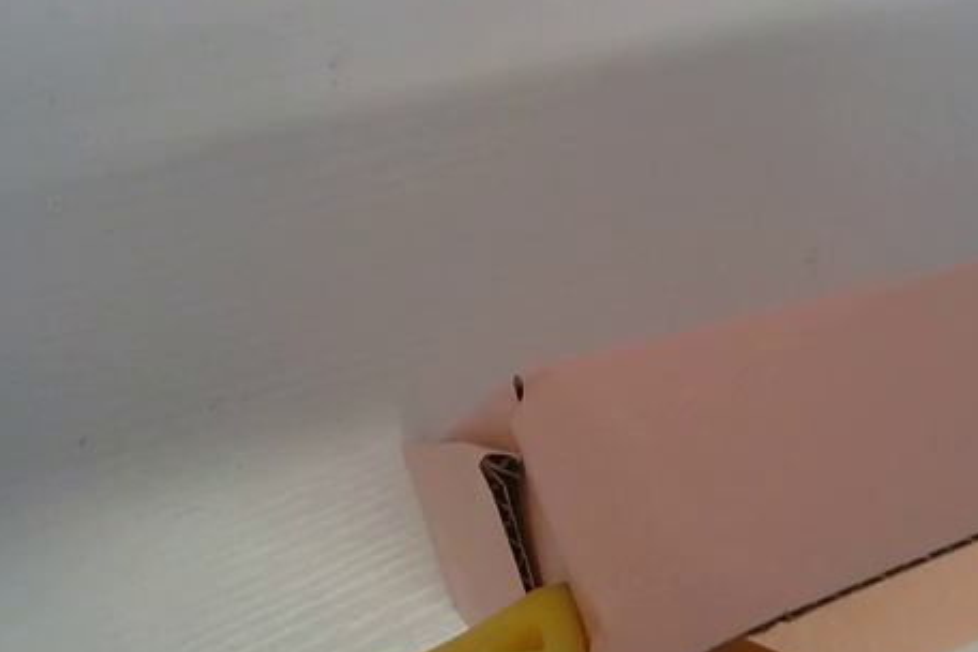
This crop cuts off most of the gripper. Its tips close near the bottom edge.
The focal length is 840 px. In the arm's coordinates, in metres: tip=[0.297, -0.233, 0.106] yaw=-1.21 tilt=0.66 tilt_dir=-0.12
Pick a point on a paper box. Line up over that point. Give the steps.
Paper box: pixel (880, 462)
Where the gripper would land: (462, 557)
Offset right in the image ≈ 0.029 m
Offset up in the image ≈ 0.020 m
Image right, in the arm's axes = (cos(yaw), sin(yaw)) = (cos(-1.21), sin(-1.21)) = (0.353, -0.936)
Image up, in the arm's axes = (-sin(yaw), cos(yaw)) = (0.936, 0.353)
Move = offset right * image right + offset up * image up = 0.029 * (0.353, -0.936) + 0.020 * (0.936, 0.353) = (0.029, -0.020) m
Target = tip + move = (0.297, -0.233) + (0.029, -0.020) = (0.326, -0.253) m
Distance to move = sqrt(0.029^2 + (-0.020)^2) = 0.035 m
Lined up before moving (within 0.02 m)? 0.035 >= 0.02, so no
